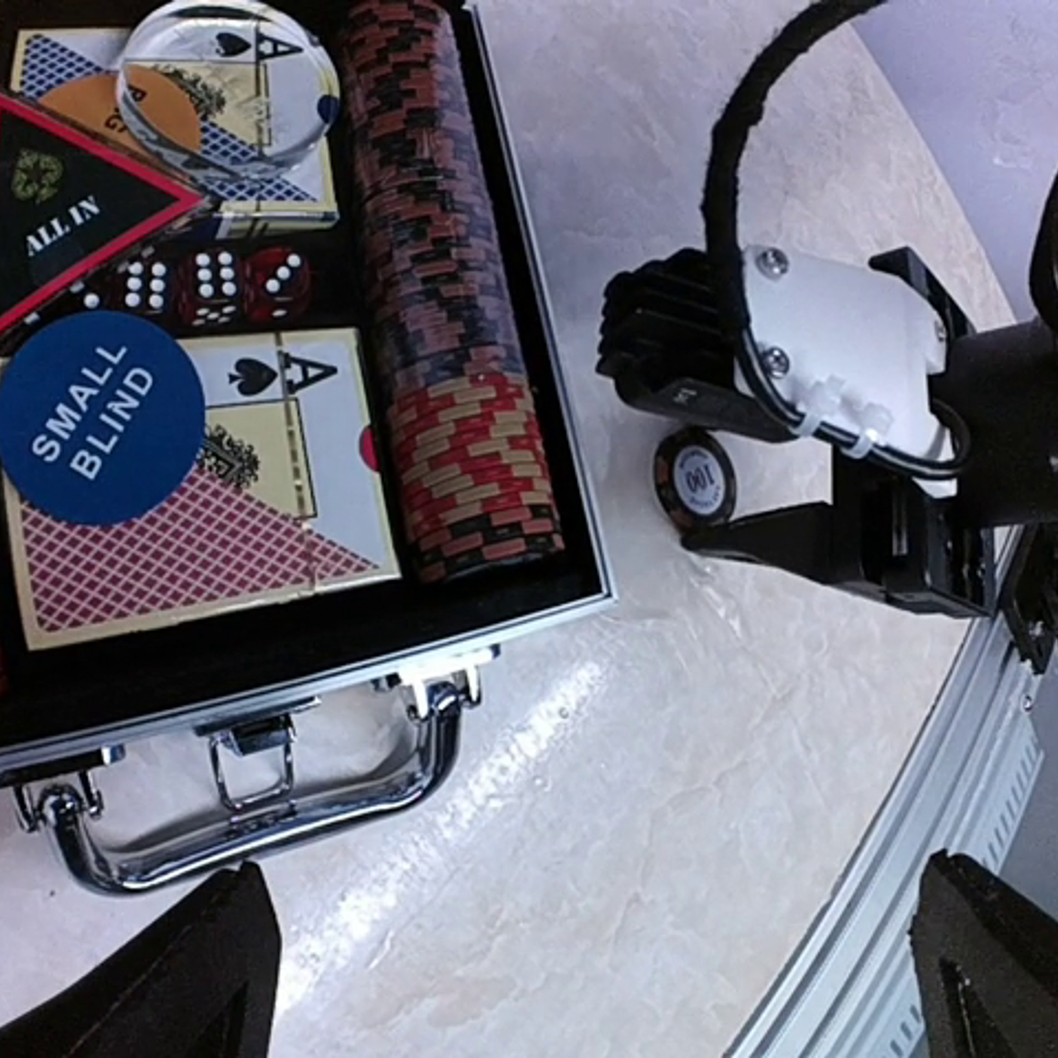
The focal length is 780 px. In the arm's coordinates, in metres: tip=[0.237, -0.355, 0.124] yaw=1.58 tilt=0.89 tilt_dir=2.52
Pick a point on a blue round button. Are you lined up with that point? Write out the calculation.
Blue round button: pixel (102, 406)
Where the gripper would land if lowered straight down: (335, 816)
Error right in the image ≈ -0.064 m
Error up in the image ≈ 0.089 m
Image right, in the arm's axes = (cos(yaw), sin(yaw)) = (cos(1.58), sin(1.58)) = (-0.009, 1.000)
Image up, in the arm's axes = (-sin(yaw), cos(yaw)) = (-1.000, -0.009)
Move = error right · image right + error up · image up = -0.064 · (-0.009, 1.000) + 0.089 · (-1.000, -0.009) = (-0.088, -0.065) m
Target = tip + move = (0.237, -0.355) + (-0.088, -0.065) = (0.149, -0.420) m
Distance to move = √((-0.088)² + (-0.065)²) = 0.109 m
Lined up (within 0.02 m)? 0.109 ≥ 0.02, so no
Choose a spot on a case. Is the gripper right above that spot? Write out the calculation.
Case: pixel (230, 677)
Where the gripper would land if lowered straight down: (335, 816)
Error right in the image ≈ -0.031 m
Error up in the image ≈ 0.033 m
Image right, in the arm's axes = (cos(yaw), sin(yaw)) = (cos(1.58), sin(1.58)) = (-0.009, 1.000)
Image up, in the arm's axes = (-sin(yaw), cos(yaw)) = (-1.000, -0.009)
Move = error right · image right + error up · image up = -0.031 · (-0.009, 1.000) + 0.033 · (-1.000, -0.009) = (-0.033, -0.031) m
Target = tip + move = (0.237, -0.355) + (-0.033, -0.031) = (0.204, -0.386) m
Distance to move = √((-0.033)² + (-0.031)²) = 0.045 m
Lined up (within 0.02 m)? 0.045 ≥ 0.02, so no
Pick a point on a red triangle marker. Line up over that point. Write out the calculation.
Red triangle marker: pixel (67, 199)
Where the gripper would land if lowered straight down: (335, 816)
Error right in the image ≈ -0.084 m
Error up in the image ≈ 0.133 m
Image right, in the arm's axes = (cos(yaw), sin(yaw)) = (cos(1.58), sin(1.58)) = (-0.009, 1.000)
Image up, in the arm's axes = (-sin(yaw), cos(yaw)) = (-1.000, -0.009)
Move = error right · image right + error up · image up = -0.084 · (-0.009, 1.000) + 0.133 · (-1.000, -0.009) = (-0.132, -0.085) m
Target = tip + move = (0.237, -0.355) + (-0.132, -0.085) = (0.105, -0.440) m
Distance to move = √((-0.132)² + (-0.085)²) = 0.157 m
Already lined up (within 0.02 m)? 0.157 ≥ 0.02, so no
